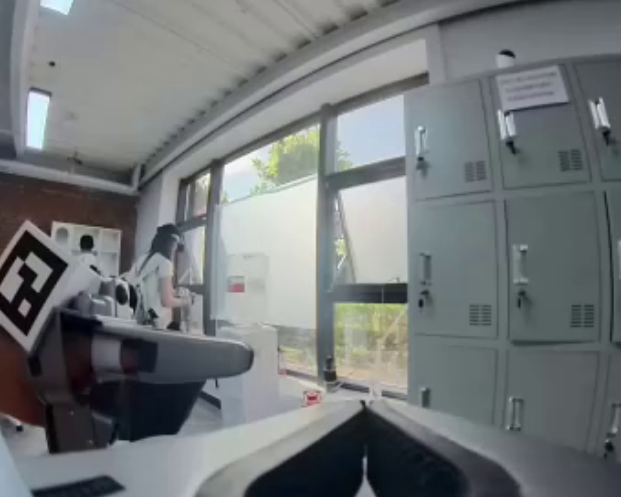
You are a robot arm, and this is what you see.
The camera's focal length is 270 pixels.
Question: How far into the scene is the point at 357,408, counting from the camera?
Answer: 10 centimeters

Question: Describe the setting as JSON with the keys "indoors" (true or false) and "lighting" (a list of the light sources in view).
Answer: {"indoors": true, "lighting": ["daylight through windows", "ceiling lights"]}

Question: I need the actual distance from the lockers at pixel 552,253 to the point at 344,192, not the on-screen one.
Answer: 158 centimeters

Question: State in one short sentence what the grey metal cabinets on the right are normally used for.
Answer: They are used to store and lock away belongings.

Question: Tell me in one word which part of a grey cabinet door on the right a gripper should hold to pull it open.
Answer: Handle

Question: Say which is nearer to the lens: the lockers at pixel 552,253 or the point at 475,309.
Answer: the lockers at pixel 552,253

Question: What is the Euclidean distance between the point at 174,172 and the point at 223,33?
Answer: 221 centimeters

